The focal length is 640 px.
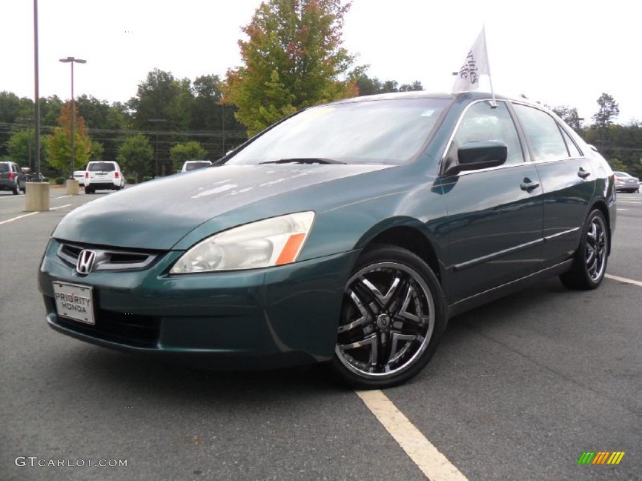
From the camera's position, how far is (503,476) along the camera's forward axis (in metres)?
2.12

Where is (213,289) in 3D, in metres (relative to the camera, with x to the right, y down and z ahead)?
(-0.41, 0.19, 2.48)

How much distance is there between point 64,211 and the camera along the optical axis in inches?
638

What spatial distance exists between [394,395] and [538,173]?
2.06 meters

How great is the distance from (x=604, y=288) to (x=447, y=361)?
8.52 ft

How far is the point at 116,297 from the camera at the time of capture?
8.46 feet

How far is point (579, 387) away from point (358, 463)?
132 cm

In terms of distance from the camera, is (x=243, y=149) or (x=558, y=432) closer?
(x=558, y=432)

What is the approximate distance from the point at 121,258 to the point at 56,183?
69.4 m

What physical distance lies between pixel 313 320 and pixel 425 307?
681mm

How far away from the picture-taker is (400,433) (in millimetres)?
2455

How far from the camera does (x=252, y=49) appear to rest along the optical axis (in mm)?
24562

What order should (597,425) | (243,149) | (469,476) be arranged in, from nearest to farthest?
(469,476)
(597,425)
(243,149)

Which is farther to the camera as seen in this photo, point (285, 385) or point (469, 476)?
point (285, 385)

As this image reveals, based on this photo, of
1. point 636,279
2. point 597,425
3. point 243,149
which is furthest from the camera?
point 636,279

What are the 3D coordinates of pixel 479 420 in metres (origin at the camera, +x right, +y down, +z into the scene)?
(0.64, 0.72, 2.58)

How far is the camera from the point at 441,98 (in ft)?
12.8

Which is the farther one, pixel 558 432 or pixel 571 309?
pixel 571 309

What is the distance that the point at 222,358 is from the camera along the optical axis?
101 inches

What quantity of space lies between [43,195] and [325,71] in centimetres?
1172

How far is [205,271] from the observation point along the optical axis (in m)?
2.52

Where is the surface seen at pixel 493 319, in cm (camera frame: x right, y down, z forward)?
(116, 53, 431)

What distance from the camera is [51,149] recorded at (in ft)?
201
